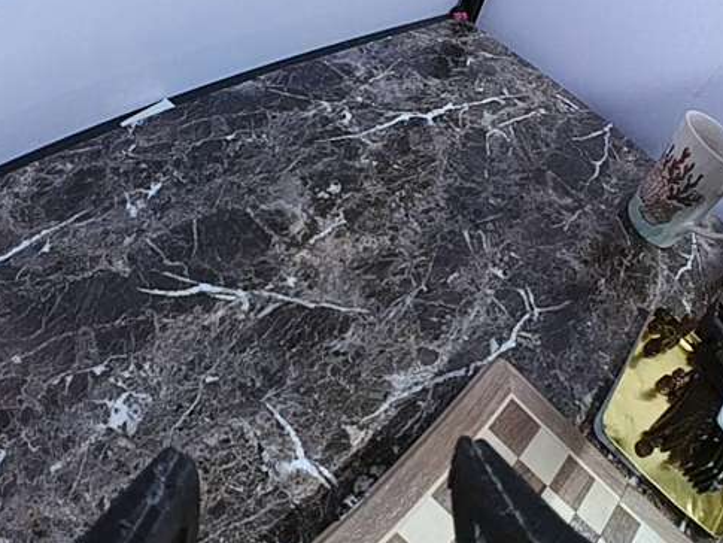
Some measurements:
Where along the depth axis is the gold tray at (x=632, y=406), counting from the camera in centimeters? 35.1 cm.
Left/right offset of the gold tray at (x=632, y=406) with respect to the end effector in centimeters? Right 26.7 cm.
